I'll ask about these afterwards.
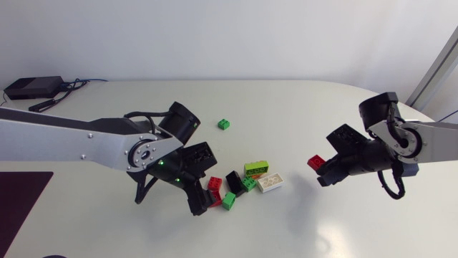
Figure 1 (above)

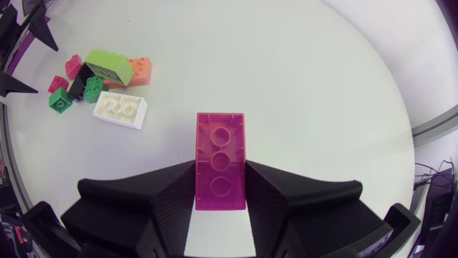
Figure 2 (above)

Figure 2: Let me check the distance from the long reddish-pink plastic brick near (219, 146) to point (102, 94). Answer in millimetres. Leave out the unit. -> 156
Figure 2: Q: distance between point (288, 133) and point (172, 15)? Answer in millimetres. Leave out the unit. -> 267
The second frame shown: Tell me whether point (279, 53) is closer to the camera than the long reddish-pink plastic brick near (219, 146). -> no
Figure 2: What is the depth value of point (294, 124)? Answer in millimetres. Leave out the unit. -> 195
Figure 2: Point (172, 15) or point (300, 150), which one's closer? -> point (300, 150)
